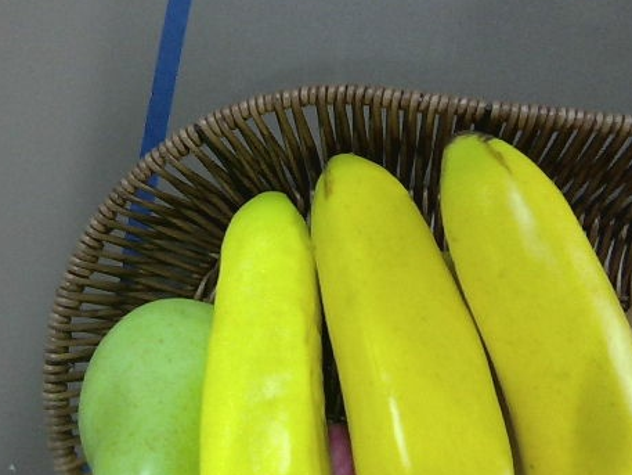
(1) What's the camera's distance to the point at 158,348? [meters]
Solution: 0.217 meters
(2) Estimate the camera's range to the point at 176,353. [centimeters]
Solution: 21.6 centimeters
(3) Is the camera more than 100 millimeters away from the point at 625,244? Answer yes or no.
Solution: yes
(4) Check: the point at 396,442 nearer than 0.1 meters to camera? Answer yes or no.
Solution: no
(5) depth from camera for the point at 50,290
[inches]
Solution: 11.4 inches
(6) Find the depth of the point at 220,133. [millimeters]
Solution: 230 millimeters
